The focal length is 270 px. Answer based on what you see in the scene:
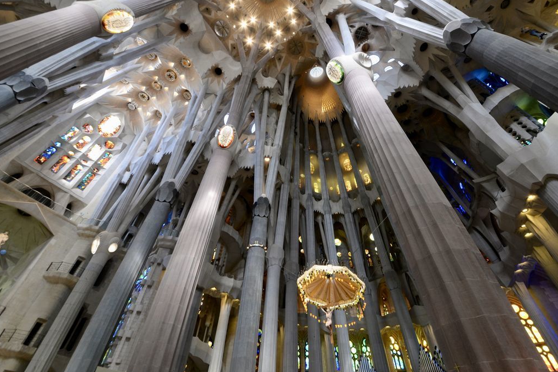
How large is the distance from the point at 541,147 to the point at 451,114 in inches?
147

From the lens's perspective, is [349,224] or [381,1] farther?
[349,224]

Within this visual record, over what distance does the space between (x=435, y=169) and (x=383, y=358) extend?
34.3ft

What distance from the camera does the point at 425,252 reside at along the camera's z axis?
4153 mm

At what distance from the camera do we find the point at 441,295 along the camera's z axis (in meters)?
3.75

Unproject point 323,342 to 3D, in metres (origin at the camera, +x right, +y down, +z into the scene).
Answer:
(2.23, 7.83, 13.95)

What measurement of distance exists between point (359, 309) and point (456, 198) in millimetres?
7482

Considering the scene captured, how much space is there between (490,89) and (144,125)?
64.0ft

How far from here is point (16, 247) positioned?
46.1 feet

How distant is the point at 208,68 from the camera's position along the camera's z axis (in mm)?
13099

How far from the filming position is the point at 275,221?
13.5m

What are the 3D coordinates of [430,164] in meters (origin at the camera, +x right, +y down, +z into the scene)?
(8.80, -1.26, 16.04)

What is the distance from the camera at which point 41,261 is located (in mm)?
13496

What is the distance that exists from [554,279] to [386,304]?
277 inches

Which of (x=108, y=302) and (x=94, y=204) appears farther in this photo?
(x=94, y=204)

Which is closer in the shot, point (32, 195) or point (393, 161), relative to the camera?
point (393, 161)

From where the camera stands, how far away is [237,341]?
29.5 ft

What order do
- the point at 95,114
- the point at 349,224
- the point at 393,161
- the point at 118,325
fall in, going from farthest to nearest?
the point at 95,114, the point at 349,224, the point at 118,325, the point at 393,161

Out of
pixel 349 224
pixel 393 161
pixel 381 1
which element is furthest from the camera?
pixel 349 224

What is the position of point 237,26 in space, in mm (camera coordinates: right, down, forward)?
(-2081, -7922, 13453)

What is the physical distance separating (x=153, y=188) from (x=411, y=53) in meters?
13.1

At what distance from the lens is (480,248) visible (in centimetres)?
1245

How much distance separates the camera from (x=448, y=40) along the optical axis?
21.2 ft
